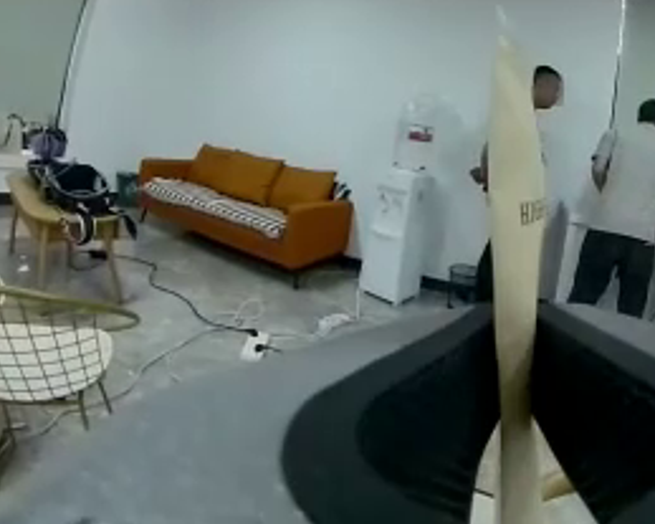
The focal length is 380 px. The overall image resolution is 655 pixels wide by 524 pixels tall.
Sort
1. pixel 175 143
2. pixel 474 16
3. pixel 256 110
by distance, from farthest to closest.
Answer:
pixel 175 143 > pixel 256 110 > pixel 474 16

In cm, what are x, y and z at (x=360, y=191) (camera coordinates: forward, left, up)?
(305.8, -23.8, 53.9)

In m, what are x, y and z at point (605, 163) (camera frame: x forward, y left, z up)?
(1.487, -1.318, 0.415)

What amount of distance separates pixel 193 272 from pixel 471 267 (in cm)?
187.1

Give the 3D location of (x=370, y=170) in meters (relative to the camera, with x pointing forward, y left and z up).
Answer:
(2.983, -0.305, 0.687)

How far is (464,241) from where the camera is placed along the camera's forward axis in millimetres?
2698

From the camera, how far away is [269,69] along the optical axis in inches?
131.24

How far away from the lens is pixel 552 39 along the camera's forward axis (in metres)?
2.05

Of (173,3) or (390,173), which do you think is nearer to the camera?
(390,173)

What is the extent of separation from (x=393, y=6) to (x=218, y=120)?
1.96 m

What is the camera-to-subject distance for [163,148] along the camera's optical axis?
414.1cm

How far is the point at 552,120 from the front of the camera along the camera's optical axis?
219.7 centimetres

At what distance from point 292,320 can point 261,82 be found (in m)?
2.17

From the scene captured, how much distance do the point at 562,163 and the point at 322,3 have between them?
8.083ft

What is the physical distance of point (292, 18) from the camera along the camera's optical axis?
314.2cm

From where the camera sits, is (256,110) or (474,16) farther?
(256,110)

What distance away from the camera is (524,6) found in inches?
82.24

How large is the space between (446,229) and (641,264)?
146.1 cm

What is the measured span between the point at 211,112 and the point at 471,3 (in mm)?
2640

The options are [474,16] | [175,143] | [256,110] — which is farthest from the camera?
[175,143]

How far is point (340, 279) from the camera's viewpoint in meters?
2.98

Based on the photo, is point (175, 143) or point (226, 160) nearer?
point (226, 160)

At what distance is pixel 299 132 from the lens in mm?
3262
